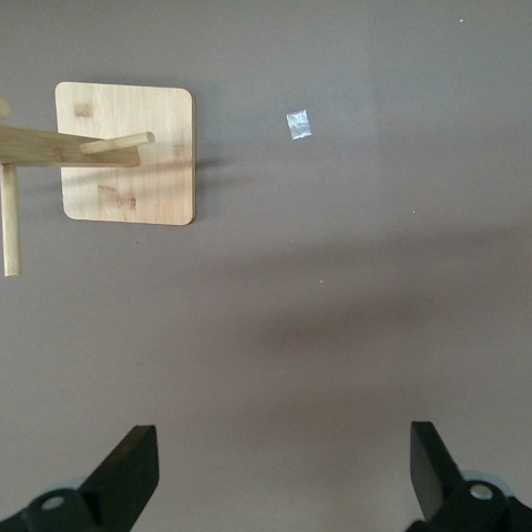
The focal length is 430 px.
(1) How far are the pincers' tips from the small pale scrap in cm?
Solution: 41.6 centimetres
